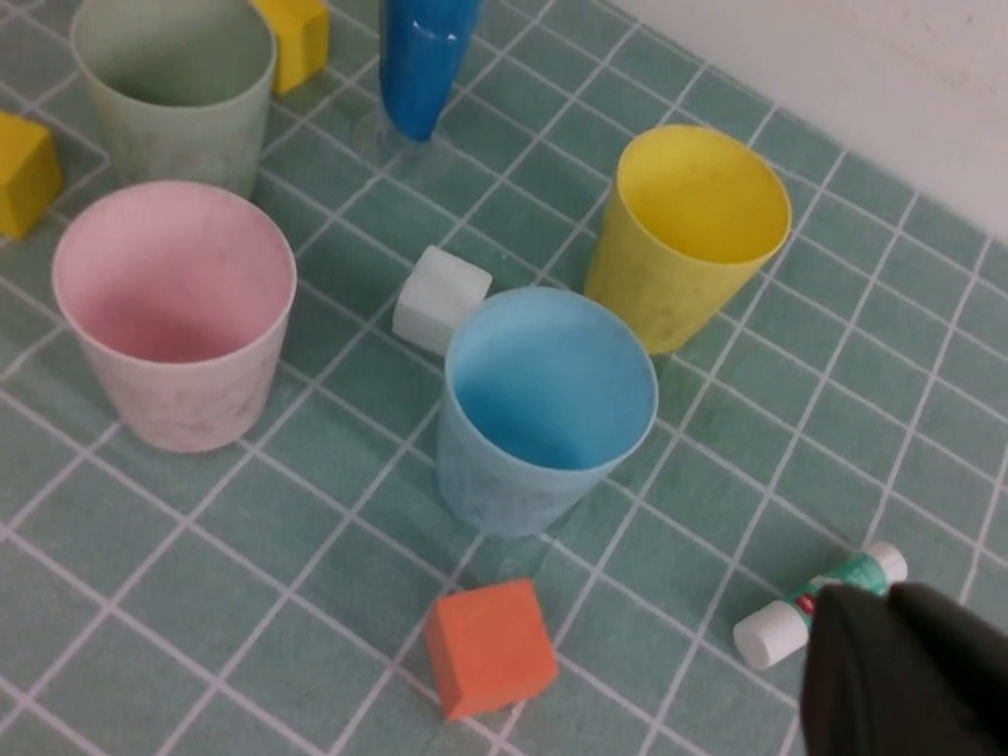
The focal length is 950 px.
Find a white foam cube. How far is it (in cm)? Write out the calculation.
Pixel: (446, 287)
Edge pixels: (417, 344), (460, 258)
Size in the image = sqrt((460 - 417)**2 + (344 - 258)**2) = 96 px
Actual size ~ 4.5 cm
Distance = focal length * actual size / size in the image = 950 * 4.5 / 96 = 44.5 cm
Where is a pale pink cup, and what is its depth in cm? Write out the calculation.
Pixel: (177, 274)
Edge pixels: (127, 187), (252, 424)
Size in the image = sqrt((252 - 127)**2 + (424 - 187)**2) = 268 px
Actual size ~ 10.8 cm
Distance = focal length * actual size / size in the image = 950 * 10.8 / 268 = 38.3 cm
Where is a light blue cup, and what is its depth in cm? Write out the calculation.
Pixel: (552, 385)
Edge pixels: (442, 494), (618, 318)
Size in the image = sqrt((618 - 442)**2 + (494 - 318)**2) = 249 px
Actual size ~ 10.9 cm
Distance = focal length * actual size / size in the image = 950 * 10.9 / 249 = 41.6 cm
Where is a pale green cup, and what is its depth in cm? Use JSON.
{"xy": [177, 70], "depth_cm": 44.7}
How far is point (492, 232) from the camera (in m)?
0.51
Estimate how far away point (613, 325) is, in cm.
37.6
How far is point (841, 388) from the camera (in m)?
0.51
